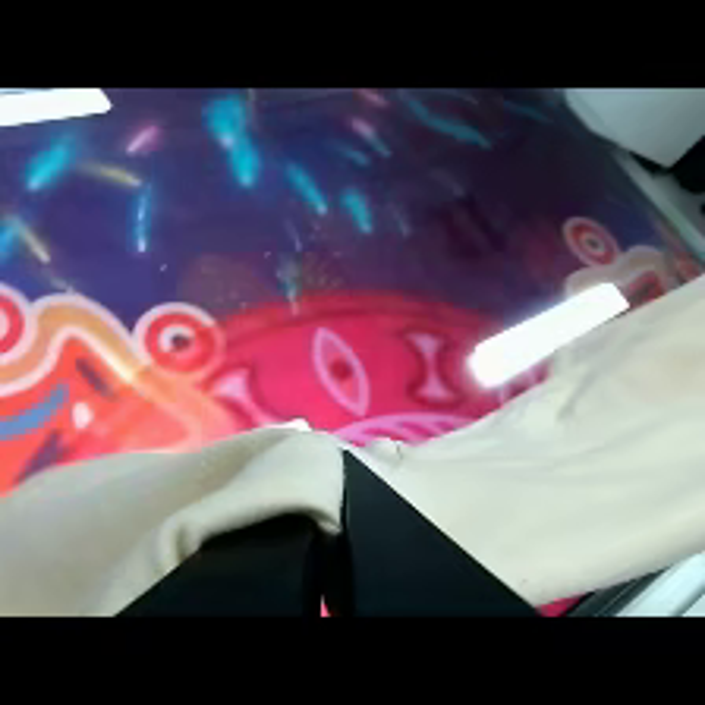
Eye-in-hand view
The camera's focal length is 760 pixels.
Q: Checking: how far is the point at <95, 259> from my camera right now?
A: Measured from the camera, the point at <95, 259> is 69.7 cm away.
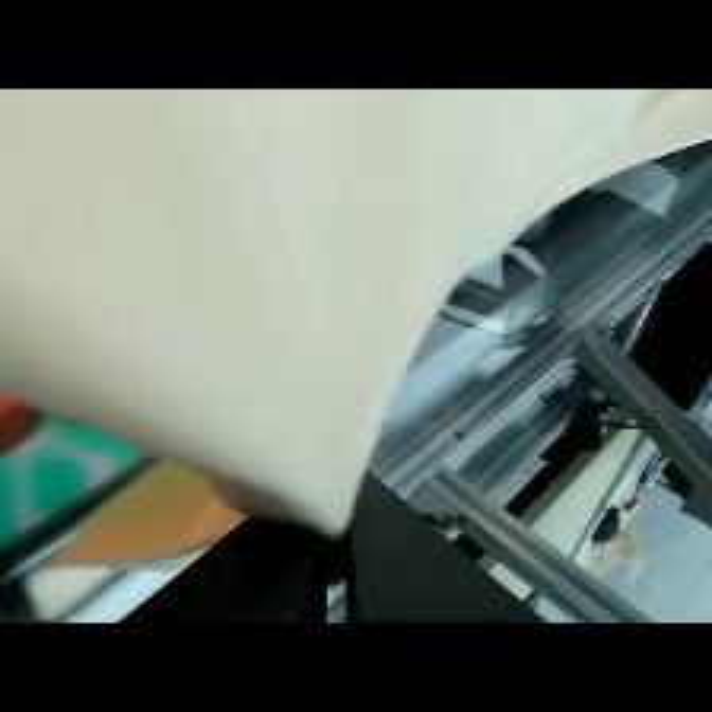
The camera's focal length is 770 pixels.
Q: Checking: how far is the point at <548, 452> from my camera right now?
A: Measured from the camera, the point at <548, 452> is 70.0 cm away.
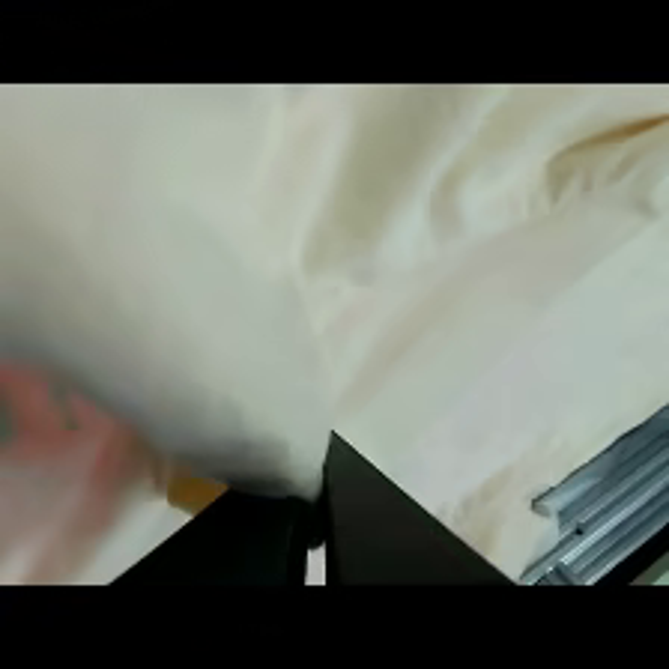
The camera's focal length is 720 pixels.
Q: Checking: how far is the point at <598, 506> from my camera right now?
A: Measured from the camera, the point at <598, 506> is 55.1 cm away.
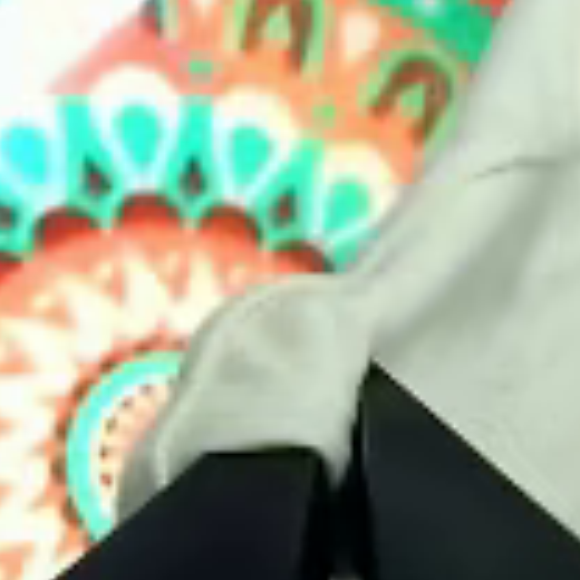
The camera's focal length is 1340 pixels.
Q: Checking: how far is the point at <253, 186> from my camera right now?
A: Measured from the camera, the point at <253, 186> is 58.2 cm away.
